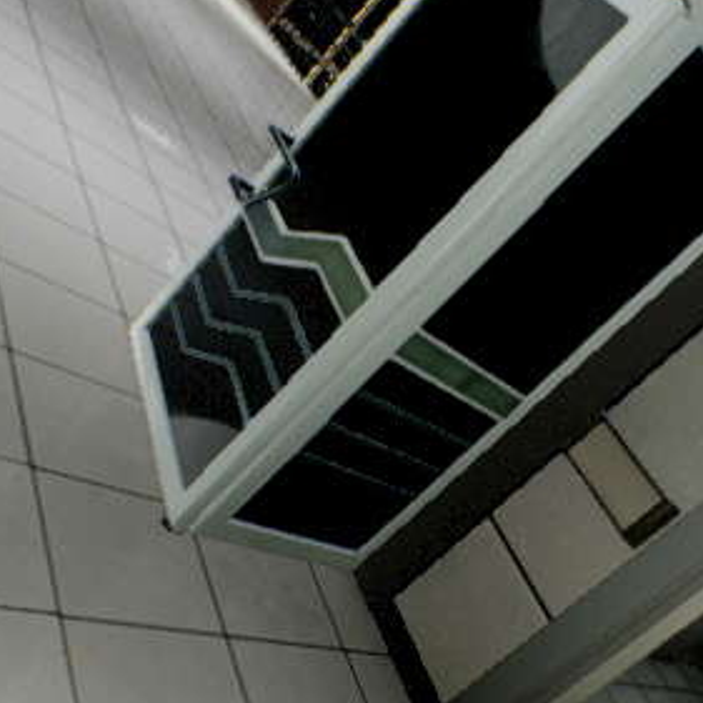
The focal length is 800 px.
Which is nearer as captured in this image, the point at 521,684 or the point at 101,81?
the point at 521,684

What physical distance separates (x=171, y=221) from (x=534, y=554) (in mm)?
2764

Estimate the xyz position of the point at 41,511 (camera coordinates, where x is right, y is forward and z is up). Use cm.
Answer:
(-80, 222, -44)

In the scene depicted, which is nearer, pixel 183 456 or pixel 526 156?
pixel 526 156

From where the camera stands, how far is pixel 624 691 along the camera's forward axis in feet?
13.2

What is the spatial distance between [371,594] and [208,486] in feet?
2.82

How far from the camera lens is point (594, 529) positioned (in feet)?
8.01

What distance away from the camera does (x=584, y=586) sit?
2385mm

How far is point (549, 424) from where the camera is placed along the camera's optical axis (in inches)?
106

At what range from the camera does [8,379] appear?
2.56 metres

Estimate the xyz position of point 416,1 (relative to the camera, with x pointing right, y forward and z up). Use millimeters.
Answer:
(233, 2751, 1075)

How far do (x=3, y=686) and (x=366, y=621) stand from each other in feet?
4.56

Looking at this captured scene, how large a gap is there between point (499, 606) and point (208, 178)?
12.3 ft

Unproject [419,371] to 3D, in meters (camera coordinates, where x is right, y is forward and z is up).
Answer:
(0.22, 2.46, -0.08)

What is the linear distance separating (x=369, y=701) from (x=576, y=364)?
1327 millimetres

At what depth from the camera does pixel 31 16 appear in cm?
534

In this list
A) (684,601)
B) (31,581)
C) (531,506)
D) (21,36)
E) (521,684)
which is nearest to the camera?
(31,581)

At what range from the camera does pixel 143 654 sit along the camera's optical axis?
2.04 meters

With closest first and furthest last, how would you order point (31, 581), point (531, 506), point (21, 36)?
1. point (31, 581)
2. point (531, 506)
3. point (21, 36)

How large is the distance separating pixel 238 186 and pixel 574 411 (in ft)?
4.45

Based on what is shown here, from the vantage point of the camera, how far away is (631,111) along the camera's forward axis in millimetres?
2081

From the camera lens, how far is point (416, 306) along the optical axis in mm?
2263

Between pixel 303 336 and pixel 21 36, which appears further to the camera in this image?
pixel 21 36
